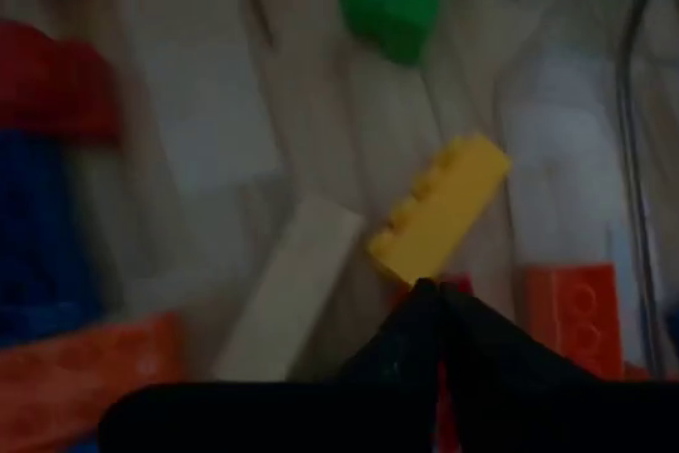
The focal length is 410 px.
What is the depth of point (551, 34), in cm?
20.7
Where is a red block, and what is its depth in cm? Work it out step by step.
Pixel: (55, 98)
Opposite edges: (55, 137), (59, 41)
Apparent size = √((59 - 55)² + (137 - 41)²) = 96 px
Real size ≈ 3.2 cm
Depth = focal length · real size / apparent size = 410 · 3.2 / 96 = 13.7 cm
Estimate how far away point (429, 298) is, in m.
0.093
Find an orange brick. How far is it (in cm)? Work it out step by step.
Pixel: (572, 325)
Opposite edges: (528, 325), (617, 321)
Apparent size = √((617 - 528)² + (325 - 321)²) = 89 px
Real size ≈ 3.6 cm
Depth = focal length · real size / apparent size = 410 · 3.6 / 89 = 16.6 cm
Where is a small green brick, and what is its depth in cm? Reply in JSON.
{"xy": [394, 23], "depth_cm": 15.6}
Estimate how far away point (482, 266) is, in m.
0.186
